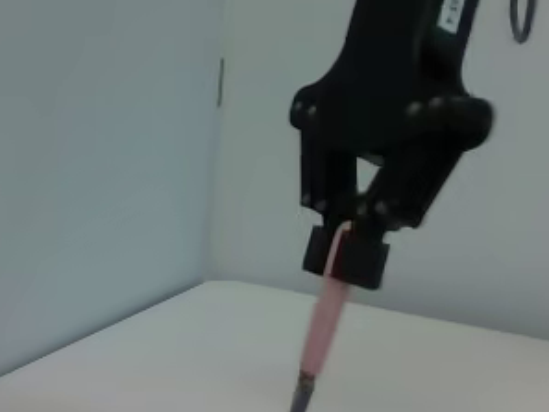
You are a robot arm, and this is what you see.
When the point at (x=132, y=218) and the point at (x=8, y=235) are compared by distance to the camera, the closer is the point at (x=8, y=235).
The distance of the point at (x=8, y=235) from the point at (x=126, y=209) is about 0.163 m.
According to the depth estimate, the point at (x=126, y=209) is 0.881 m from the camera.
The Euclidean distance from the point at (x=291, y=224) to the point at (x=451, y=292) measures 0.150 m.
